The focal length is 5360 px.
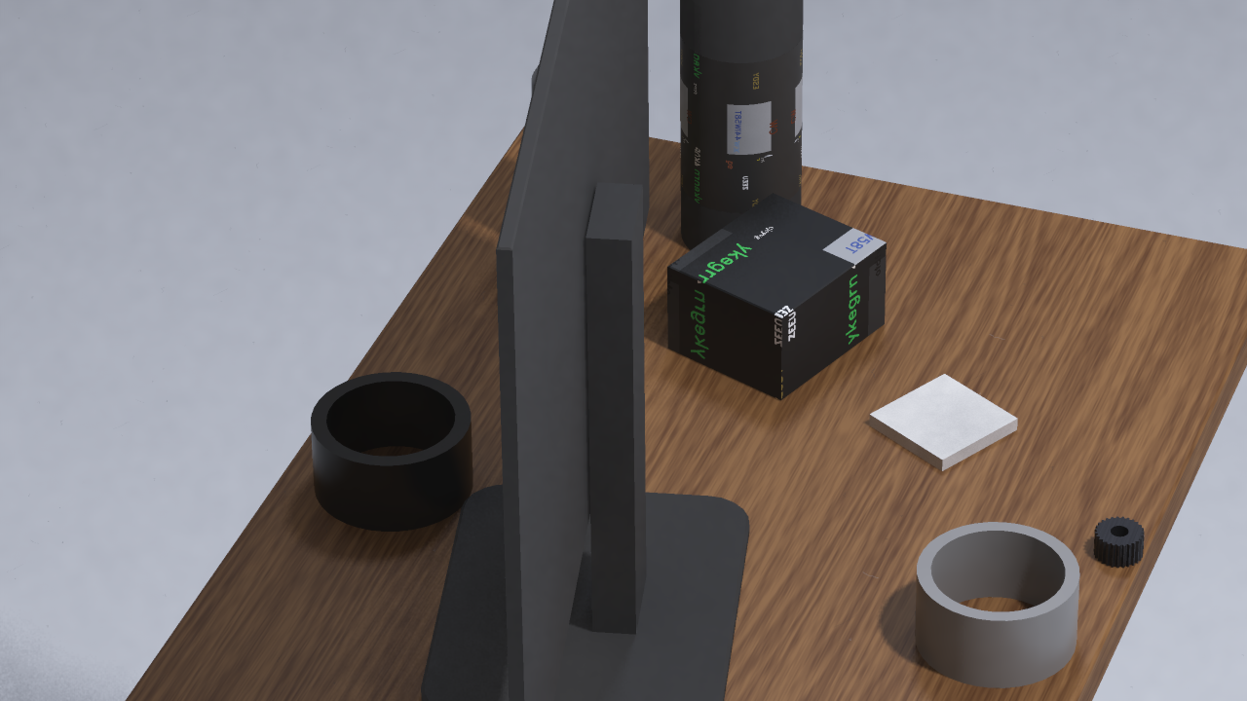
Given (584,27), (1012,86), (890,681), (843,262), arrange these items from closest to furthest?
(584,27) < (890,681) < (843,262) < (1012,86)

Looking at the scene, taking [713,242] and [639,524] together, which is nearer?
[639,524]

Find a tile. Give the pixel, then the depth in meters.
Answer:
(943,422), 3.218 meters

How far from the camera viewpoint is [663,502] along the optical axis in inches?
124.10

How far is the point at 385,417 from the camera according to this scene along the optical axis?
320.5cm

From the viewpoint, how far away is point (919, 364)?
328.2 centimetres

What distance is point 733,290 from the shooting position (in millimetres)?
3239

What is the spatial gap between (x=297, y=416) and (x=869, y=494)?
1655 millimetres

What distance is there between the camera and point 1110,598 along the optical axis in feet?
10.135

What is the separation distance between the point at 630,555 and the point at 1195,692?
150.4cm

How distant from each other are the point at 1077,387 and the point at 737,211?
248 mm

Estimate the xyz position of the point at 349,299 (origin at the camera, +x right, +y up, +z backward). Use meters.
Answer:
(-0.251, 0.047, -4.919)

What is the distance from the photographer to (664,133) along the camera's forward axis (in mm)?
5143

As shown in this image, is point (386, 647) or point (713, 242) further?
point (713, 242)

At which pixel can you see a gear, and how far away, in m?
(1118, 542), 3.106 m

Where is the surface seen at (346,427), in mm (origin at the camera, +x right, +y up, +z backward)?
(-165, -46, -3194)

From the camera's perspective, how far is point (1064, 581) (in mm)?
3024

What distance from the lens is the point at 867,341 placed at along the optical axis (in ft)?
10.836

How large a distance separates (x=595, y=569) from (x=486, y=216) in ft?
1.483
